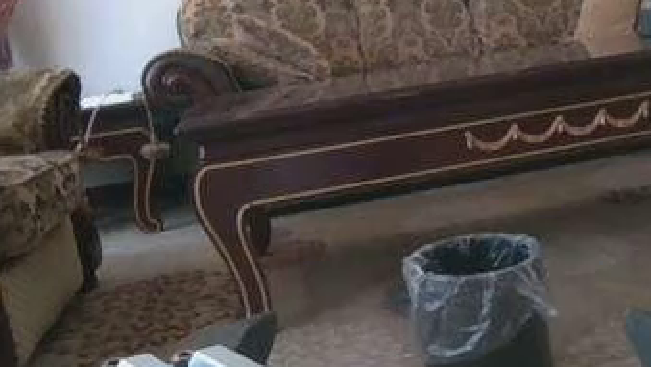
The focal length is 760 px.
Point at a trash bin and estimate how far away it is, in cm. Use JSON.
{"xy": [477, 287], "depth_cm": 113.5}
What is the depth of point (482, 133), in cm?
172.2
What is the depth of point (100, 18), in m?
3.455
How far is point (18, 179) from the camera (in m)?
1.609
